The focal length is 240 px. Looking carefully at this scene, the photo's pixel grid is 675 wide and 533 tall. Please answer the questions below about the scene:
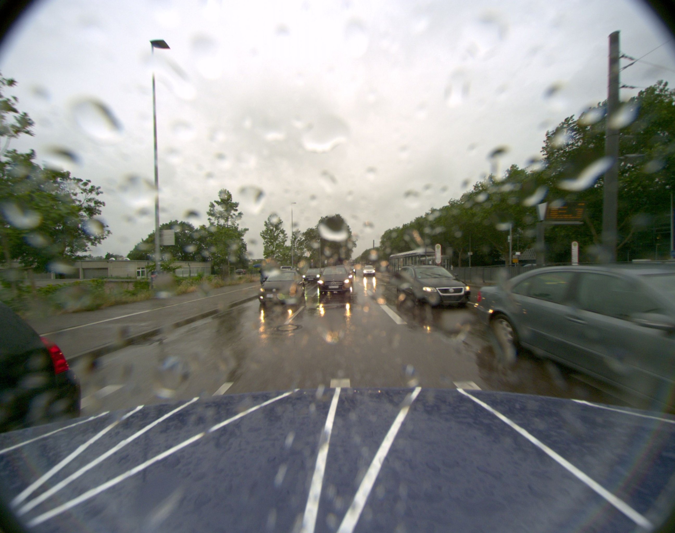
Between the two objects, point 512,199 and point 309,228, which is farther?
point 309,228

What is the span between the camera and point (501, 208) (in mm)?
39720

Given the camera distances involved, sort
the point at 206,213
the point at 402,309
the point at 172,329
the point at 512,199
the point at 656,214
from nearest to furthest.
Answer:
the point at 172,329, the point at 402,309, the point at 206,213, the point at 656,214, the point at 512,199

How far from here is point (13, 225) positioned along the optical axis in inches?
283

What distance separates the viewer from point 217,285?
54.9 ft

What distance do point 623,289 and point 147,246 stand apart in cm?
9030

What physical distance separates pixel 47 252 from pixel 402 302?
3671 centimetres

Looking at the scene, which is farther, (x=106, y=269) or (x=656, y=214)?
(x=106, y=269)

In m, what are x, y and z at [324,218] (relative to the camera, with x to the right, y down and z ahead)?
(-4.32, -15.52, 73.00)

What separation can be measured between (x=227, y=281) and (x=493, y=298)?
19.9 metres

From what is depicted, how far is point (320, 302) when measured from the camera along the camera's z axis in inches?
426

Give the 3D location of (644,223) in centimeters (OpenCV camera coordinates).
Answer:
(3708, -555, 2872)

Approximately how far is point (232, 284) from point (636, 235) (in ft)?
158

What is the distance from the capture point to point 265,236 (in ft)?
107

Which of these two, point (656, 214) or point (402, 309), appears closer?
point (402, 309)

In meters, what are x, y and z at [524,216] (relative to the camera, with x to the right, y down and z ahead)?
(27.97, -7.87, 35.70)

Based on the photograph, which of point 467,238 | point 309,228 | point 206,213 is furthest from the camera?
point 309,228

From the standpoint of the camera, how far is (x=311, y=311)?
8855 mm

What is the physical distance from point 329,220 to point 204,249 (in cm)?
3950

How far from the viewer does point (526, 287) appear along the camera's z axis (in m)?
3.65

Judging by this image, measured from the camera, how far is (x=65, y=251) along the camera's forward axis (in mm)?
28461

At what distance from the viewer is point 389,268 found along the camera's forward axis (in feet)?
139

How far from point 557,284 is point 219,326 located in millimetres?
7606
